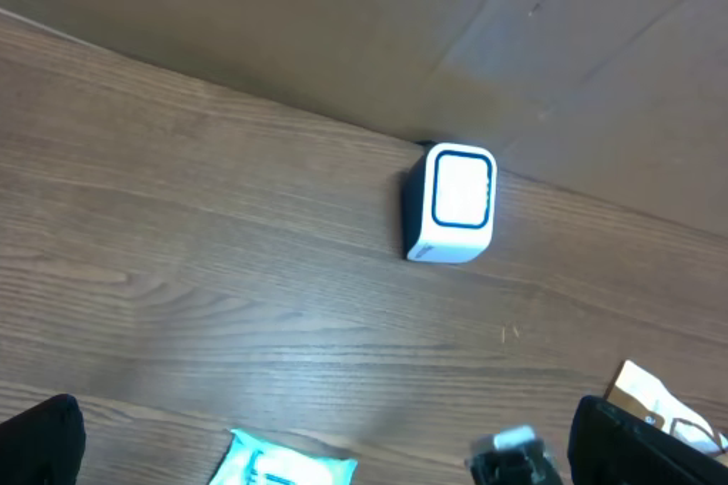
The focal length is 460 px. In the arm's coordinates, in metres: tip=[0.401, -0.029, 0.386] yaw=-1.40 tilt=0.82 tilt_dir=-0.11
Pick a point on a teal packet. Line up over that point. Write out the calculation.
Teal packet: pixel (277, 475)
Going straight down, the gripper lands at: (206, 413)
Offset right in the picture ≈ 0.072 m
Offset up in the picture ≈ -0.058 m
Picture right, in the arm's axes = (cos(yaw), sin(yaw)) = (cos(-1.40), sin(-1.40)) = (0.170, -0.985)
Picture up, in the arm's axes = (-sin(yaw), cos(yaw)) = (0.985, 0.170)
Move = offset right × picture right + offset up × picture up = 0.072 × (0.170, -0.985) + (-0.058) × (0.985, 0.170) = (-0.045, -0.081) m
Goal = tip + move = (0.401, -0.029) + (-0.045, -0.081) = (0.356, -0.110) m
Length of the move = √((-0.045)² + (-0.081)²) = 0.093 m
Lined up before the move (within 0.02 m)? 0.093 ≥ 0.02, so no
